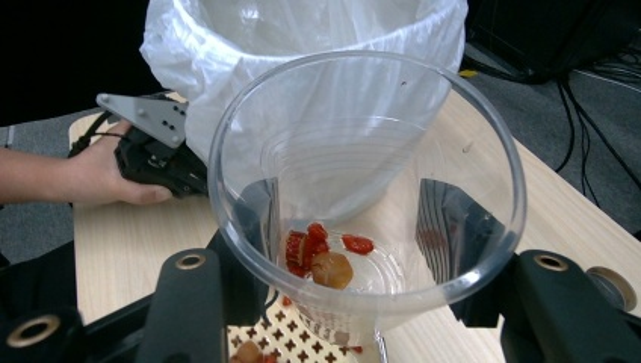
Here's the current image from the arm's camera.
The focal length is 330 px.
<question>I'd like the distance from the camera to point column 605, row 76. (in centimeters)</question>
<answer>159.5 centimeters</answer>
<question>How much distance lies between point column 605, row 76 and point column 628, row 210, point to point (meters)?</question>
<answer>0.824 meters</answer>
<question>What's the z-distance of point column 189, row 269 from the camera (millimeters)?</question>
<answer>67 millimeters</answer>
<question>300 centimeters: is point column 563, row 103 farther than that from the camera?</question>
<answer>No</answer>
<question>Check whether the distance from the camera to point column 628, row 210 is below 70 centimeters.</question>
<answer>No</answer>
